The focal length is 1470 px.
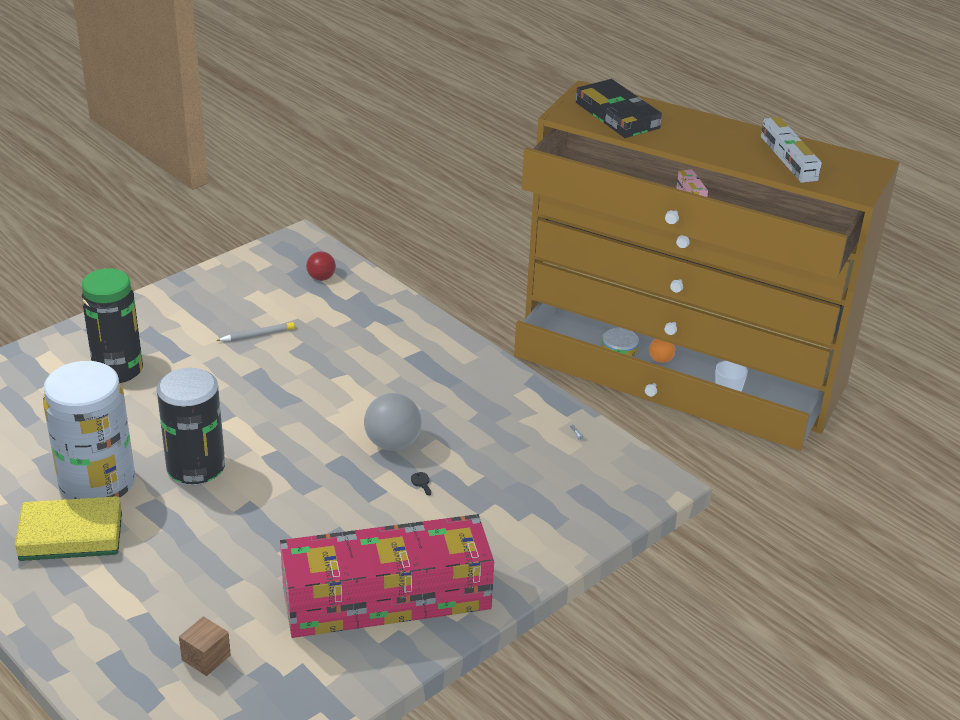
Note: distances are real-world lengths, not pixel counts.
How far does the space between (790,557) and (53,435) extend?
5.720ft

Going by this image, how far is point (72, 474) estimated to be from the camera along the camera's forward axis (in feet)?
5.208

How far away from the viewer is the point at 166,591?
152.2cm

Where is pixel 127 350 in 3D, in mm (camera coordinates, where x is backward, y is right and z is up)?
(-1767, -423, 11)

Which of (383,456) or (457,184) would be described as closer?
(383,456)

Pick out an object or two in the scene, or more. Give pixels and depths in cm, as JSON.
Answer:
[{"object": "jar", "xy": [88, 431], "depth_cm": 155.1}, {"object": "can", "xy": [191, 425], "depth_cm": 159.6}]

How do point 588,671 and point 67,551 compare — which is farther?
point 588,671

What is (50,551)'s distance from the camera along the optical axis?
1.545 metres

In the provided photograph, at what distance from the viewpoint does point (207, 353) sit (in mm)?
1849

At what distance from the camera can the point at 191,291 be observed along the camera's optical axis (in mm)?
1956

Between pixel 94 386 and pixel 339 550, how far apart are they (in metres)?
0.322

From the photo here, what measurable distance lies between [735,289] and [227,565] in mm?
1789

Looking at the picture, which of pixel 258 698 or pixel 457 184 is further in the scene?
pixel 457 184

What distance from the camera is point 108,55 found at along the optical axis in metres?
3.999

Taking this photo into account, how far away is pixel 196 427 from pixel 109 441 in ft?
0.305

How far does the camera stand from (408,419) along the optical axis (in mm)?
1675

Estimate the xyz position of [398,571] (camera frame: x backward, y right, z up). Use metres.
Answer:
(-1.459, -0.081, -0.210)

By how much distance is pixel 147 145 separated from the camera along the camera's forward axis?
403.8 cm
